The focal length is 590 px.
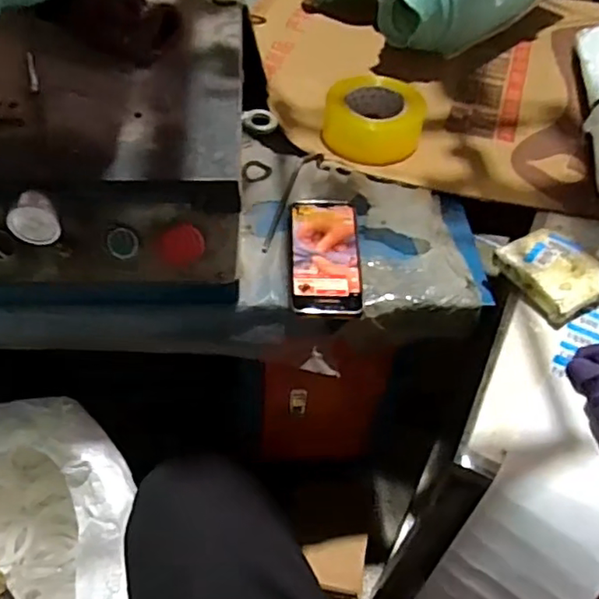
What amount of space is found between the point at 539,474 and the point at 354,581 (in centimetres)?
53.4

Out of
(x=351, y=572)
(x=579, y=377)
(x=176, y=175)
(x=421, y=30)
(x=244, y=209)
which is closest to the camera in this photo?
(x=176, y=175)

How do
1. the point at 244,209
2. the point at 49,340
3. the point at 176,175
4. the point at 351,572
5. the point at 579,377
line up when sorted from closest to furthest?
the point at 176,175 < the point at 579,377 < the point at 49,340 < the point at 244,209 < the point at 351,572

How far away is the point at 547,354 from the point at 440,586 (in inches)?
9.80

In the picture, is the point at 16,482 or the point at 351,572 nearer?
the point at 16,482

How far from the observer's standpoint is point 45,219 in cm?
49.5

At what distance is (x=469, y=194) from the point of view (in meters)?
0.74

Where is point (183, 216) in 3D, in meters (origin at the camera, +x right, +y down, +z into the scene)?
(-0.117, -0.081, 0.586)

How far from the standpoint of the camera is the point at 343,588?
92.0 centimetres

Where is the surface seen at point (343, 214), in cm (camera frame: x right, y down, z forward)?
(4.9, -9.6, 69.6)

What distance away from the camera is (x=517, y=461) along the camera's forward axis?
20.06 inches

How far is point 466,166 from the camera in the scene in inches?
30.34

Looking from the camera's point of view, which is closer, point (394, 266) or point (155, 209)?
point (155, 209)

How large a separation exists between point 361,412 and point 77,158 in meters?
0.57

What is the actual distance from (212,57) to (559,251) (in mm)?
413

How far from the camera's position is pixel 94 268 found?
1.889 feet

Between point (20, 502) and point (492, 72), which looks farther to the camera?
point (492, 72)

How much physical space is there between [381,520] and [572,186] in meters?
0.66

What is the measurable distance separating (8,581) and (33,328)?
295 mm

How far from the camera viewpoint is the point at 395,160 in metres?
0.78

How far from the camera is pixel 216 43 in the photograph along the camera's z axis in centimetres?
64.8

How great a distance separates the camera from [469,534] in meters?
0.52

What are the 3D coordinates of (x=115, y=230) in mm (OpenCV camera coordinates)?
(-181, -67, 568)
